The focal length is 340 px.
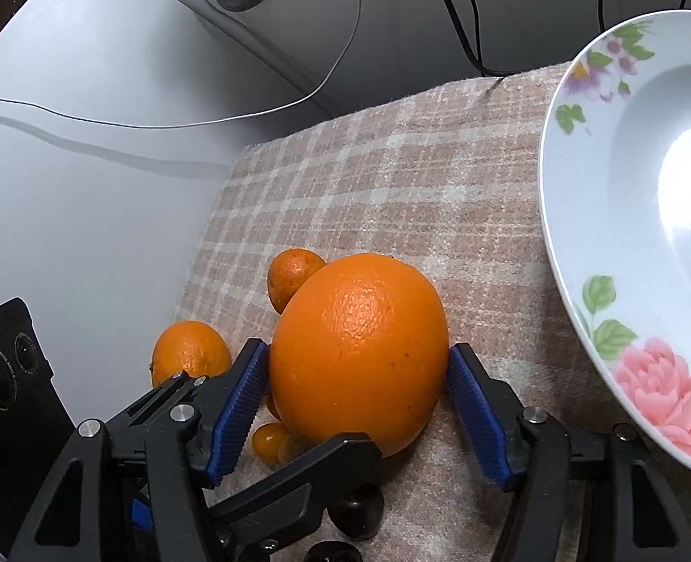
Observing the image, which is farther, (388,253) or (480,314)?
(388,253)

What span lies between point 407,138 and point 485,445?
0.560 ft

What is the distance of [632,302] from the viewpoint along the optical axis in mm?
70

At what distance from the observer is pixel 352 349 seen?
9.7 centimetres

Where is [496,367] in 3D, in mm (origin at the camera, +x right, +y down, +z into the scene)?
(57, 33, 115)

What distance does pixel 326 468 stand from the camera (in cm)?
7.6

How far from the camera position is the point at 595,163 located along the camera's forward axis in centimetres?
8.8

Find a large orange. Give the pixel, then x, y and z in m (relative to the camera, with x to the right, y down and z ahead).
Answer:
(359,351), at (0.004, 0.021, 0.097)

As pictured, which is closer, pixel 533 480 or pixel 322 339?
pixel 533 480

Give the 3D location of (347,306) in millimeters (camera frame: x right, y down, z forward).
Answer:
(1, 8, 103)

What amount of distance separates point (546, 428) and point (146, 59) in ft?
1.520

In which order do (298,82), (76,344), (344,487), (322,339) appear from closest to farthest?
(344,487)
(322,339)
(76,344)
(298,82)

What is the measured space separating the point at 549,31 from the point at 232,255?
36.4cm

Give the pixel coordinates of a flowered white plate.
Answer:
[680, 245]

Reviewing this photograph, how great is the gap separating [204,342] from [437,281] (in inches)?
6.33

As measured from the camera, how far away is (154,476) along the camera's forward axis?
52 millimetres

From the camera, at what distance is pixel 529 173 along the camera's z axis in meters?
0.129

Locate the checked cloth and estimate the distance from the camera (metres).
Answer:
[379,199], 0.186 metres

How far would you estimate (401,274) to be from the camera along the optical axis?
0.112 metres

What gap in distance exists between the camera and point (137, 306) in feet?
1.081
